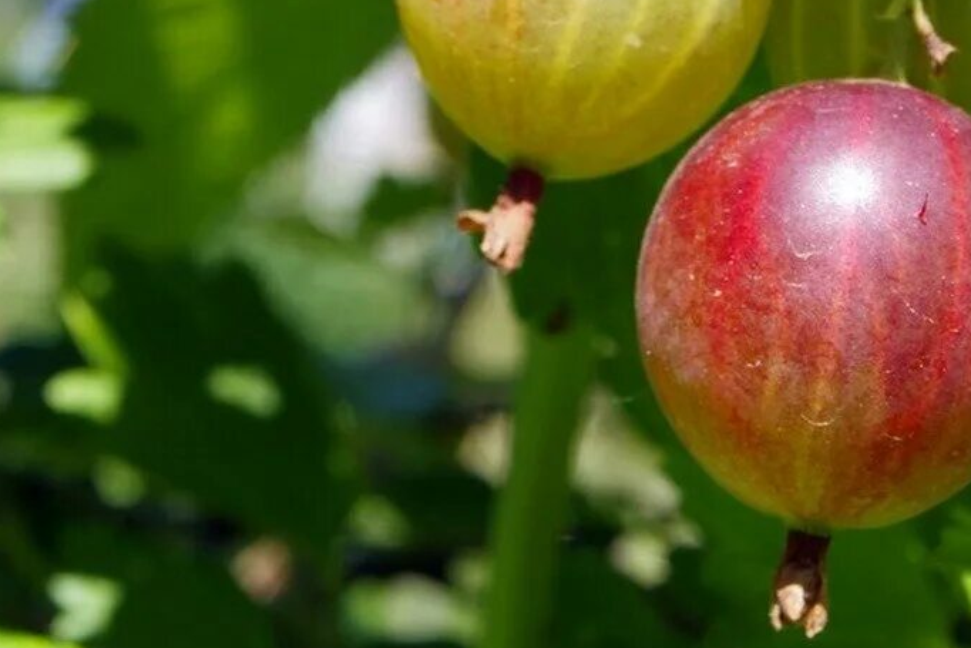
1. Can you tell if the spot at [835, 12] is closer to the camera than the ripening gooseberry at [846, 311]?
Nope
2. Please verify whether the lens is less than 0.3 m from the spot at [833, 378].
Yep
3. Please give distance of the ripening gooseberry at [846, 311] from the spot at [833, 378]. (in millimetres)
About 3 mm
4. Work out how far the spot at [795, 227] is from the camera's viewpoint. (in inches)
About 4.9 in
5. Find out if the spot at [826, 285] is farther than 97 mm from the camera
Yep
